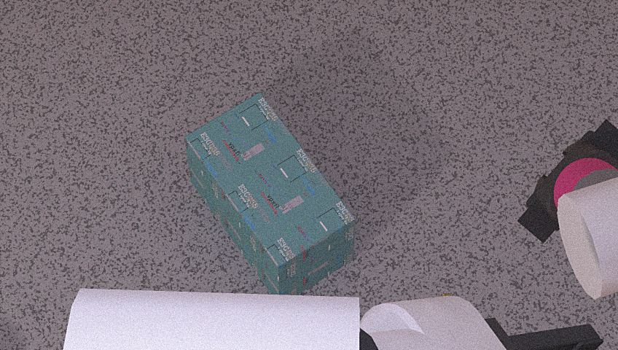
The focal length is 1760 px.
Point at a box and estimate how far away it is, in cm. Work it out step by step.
Pixel: (270, 197)
Opposite edges: (215, 119), (327, 275)
Apparent span = √((327 - 215)² + (275 - 119)²) = 192 px
True span ≈ 14.7 cm
Distance = focal length × true span / apparent span = 1760 × 14.7 / 192 = 134.8 cm
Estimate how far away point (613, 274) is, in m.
0.984
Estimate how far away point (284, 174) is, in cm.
130.1
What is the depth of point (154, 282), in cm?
135.1
